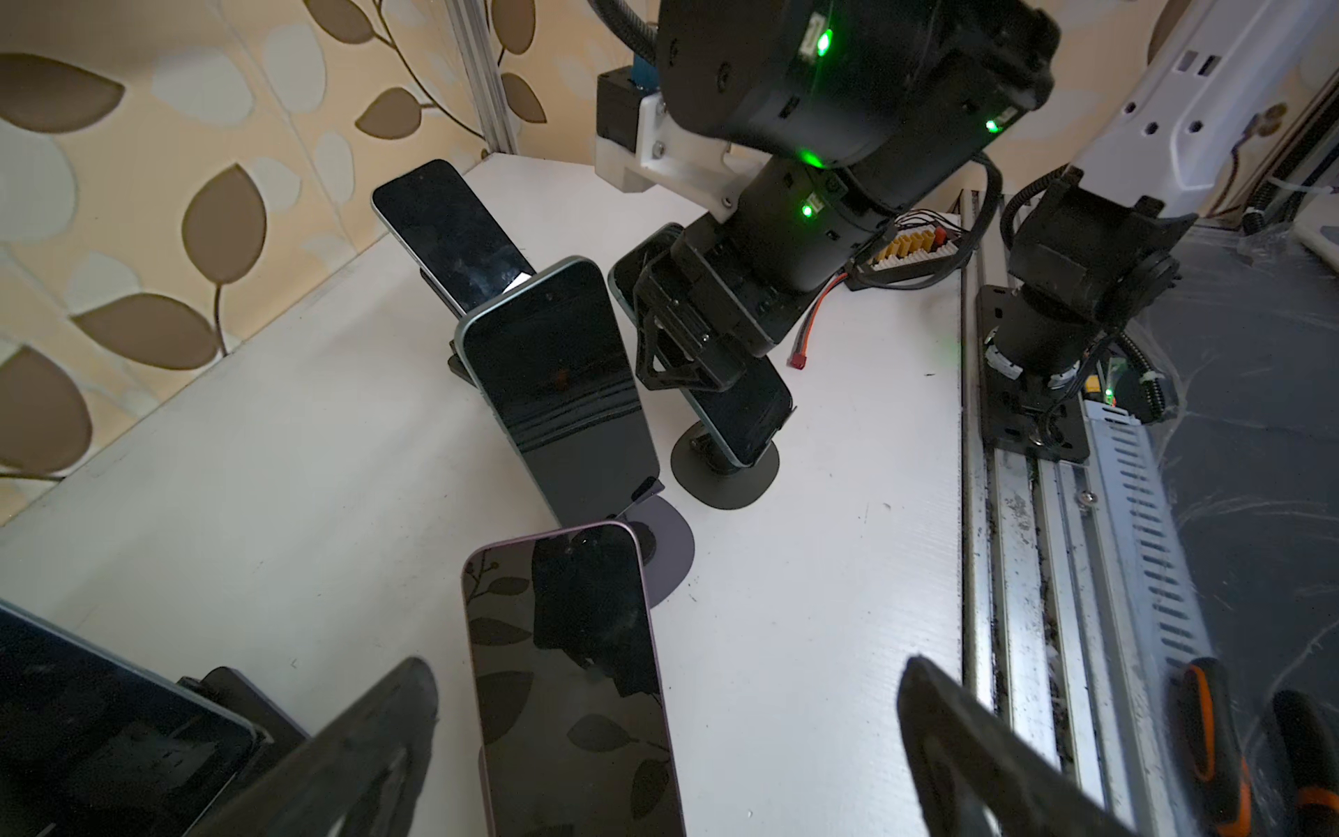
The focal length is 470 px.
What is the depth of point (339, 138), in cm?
57.5
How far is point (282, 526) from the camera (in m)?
0.358
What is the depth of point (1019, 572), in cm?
30.6
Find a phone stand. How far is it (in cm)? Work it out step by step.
Location: (727, 486)
Edges: (671, 455), (771, 482)
Size in the image = √((771 - 671)² + (482 - 455)²) = 104 px
Actual size ≈ 8.0 cm
Depth = focal length × actual size / size in the image = 470 × 8.0 / 104 = 36.2 cm
